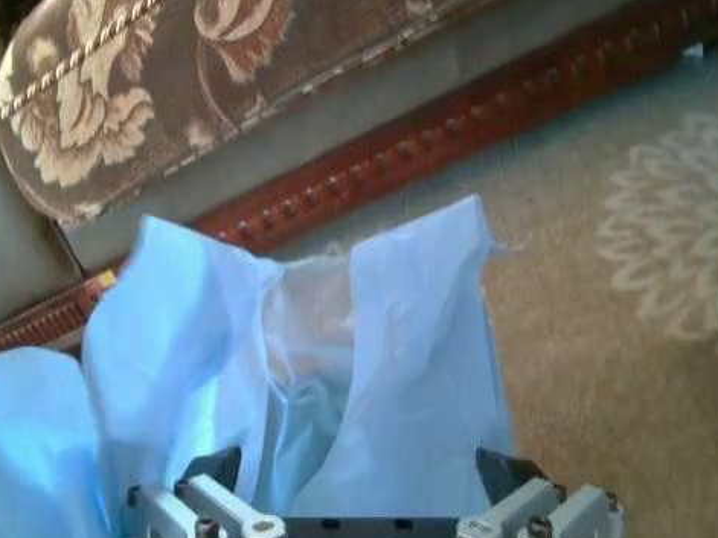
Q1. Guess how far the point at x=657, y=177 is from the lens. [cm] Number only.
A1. 73.8

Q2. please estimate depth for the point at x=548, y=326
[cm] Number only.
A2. 65.1

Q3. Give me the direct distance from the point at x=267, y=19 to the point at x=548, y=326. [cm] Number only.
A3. 46.2

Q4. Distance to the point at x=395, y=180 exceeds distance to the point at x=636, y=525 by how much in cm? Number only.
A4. 33.1

